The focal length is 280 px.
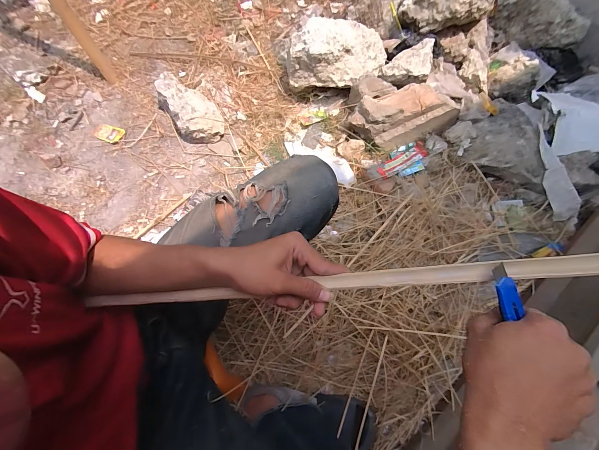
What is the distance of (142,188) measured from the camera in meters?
0.97

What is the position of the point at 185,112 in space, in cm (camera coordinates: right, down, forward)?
(-40.3, -39.8, 97.7)

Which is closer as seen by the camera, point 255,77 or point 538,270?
point 538,270

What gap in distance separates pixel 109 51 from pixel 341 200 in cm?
113.9

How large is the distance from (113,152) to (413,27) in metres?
1.24

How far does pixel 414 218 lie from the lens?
864 mm

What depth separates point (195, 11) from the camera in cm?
125.6

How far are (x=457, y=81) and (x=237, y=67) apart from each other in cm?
86.5

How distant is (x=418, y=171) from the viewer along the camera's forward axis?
0.96 m

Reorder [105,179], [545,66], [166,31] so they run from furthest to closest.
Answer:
[166,31], [545,66], [105,179]

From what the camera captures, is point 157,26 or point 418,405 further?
point 157,26

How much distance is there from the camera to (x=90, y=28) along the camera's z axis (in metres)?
1.17

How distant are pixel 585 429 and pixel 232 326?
708 mm

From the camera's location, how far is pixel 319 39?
0.93 meters

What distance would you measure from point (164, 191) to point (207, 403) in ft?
2.48

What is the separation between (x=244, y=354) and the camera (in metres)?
0.74

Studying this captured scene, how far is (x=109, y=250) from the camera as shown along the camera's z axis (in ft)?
1.21

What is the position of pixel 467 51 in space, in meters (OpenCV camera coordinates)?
(0.662, -0.685, 1.091)

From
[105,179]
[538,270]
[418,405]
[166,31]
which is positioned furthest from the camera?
[166,31]

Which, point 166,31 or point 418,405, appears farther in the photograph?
point 166,31

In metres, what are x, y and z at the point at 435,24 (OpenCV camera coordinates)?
(0.509, -0.747, 1.032)

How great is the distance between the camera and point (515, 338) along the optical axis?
243 millimetres

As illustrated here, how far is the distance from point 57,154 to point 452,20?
1.51m
